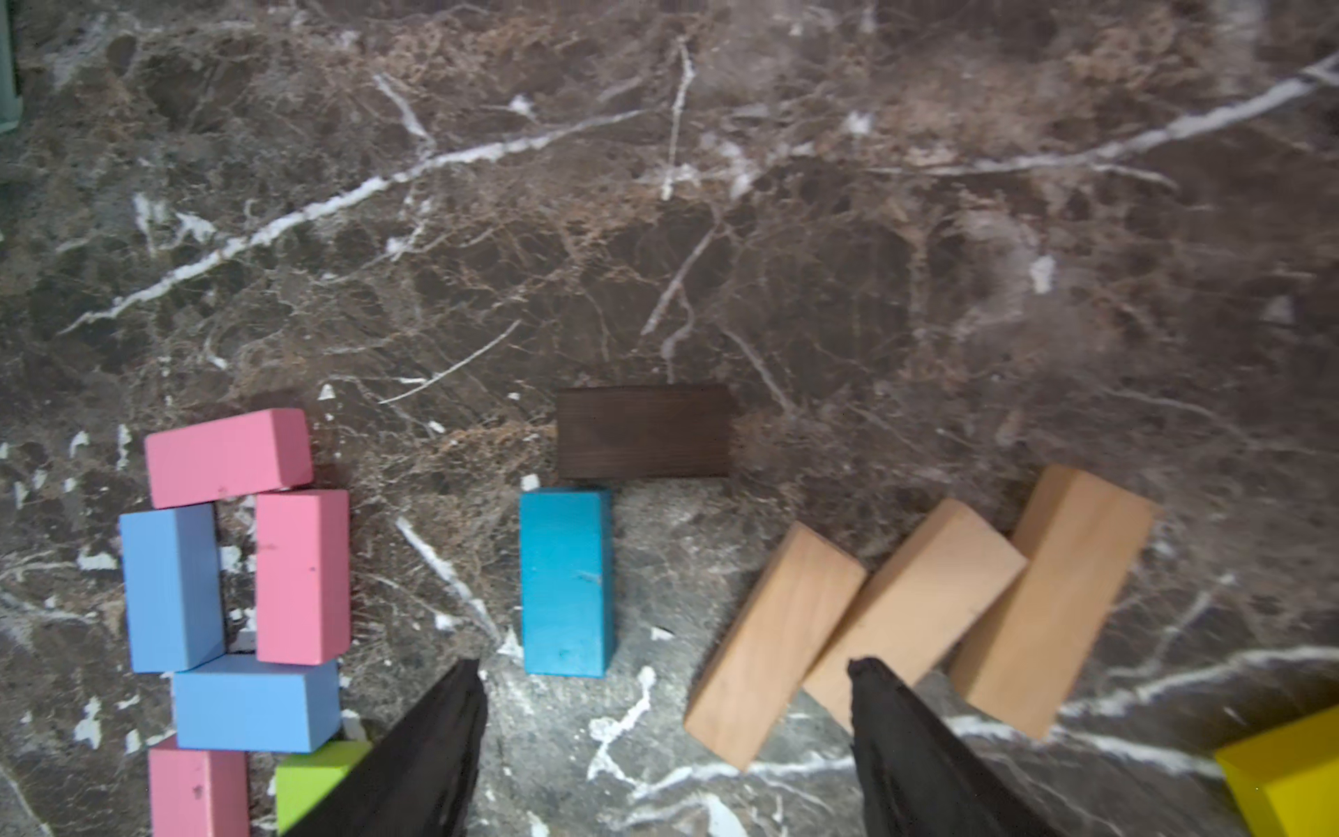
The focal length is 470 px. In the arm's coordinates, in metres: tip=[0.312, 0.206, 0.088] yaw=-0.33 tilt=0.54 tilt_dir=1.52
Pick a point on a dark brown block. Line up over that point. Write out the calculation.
Dark brown block: pixel (630, 431)
Going straight down, the gripper lands at: (702, 581)
Gap right in the picture ~ -0.023 m
Gap up in the picture ~ 0.050 m
Picture right, in the arm's axes = (cos(yaw), sin(yaw)) = (cos(-0.33), sin(-0.33)) = (0.946, -0.324)
Picture up, in the arm's axes = (-sin(yaw), cos(yaw)) = (0.324, 0.946)
Move = gap right * picture right + gap up * picture up = -0.023 * (0.946, -0.324) + 0.050 * (0.324, 0.946) = (-0.006, 0.055) m
New position = tip + move = (0.312, 0.206) + (-0.006, 0.055) = (0.306, 0.261) m
Distance to move = sqrt((-0.006)**2 + 0.055**2) = 0.055 m
Lined up before the move (within 0.02 m)? 0.055 >= 0.02, so no
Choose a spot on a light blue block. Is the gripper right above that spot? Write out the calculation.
Light blue block: pixel (244, 704)
Going straight down, the gripper lands at: (702, 581)
Gap right in the picture ~ -0.176 m
Gap up in the picture ~ -0.048 m
Picture right, in the arm's axes = (cos(yaw), sin(yaw)) = (cos(-0.33), sin(-0.33)) = (0.946, -0.324)
Picture up, in the arm's axes = (-sin(yaw), cos(yaw)) = (0.324, 0.946)
Move = gap right * picture right + gap up * picture up = -0.176 * (0.946, -0.324) + (-0.048) * (0.324, 0.946) = (-0.182, 0.012) m
New position = tip + move = (0.312, 0.206) + (-0.182, 0.012) = (0.130, 0.218) m
Distance to move = sqrt((-0.182)**2 + 0.012**2) = 0.182 m
Lined up (within 0.02 m)? 0.182 >= 0.02, so no
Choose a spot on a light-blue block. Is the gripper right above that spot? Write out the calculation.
Light-blue block: pixel (169, 547)
Going straight down, the gripper lands at: (702, 581)
Gap right in the picture ~ -0.210 m
Gap up in the picture ~ 0.007 m
Picture right, in the arm's axes = (cos(yaw), sin(yaw)) = (cos(-0.33), sin(-0.33)) = (0.946, -0.324)
Picture up, in the arm's axes = (-sin(yaw), cos(yaw)) = (0.324, 0.946)
Move = gap right * picture right + gap up * picture up = -0.210 * (0.946, -0.324) + 0.007 * (0.324, 0.946) = (-0.196, 0.075) m
New position = tip + move = (0.312, 0.206) + (-0.196, 0.075) = (0.116, 0.281) m
Distance to move = sqrt((-0.196)**2 + 0.075**2) = 0.210 m
Lined up (within 0.02 m)? 0.210 >= 0.02, so no
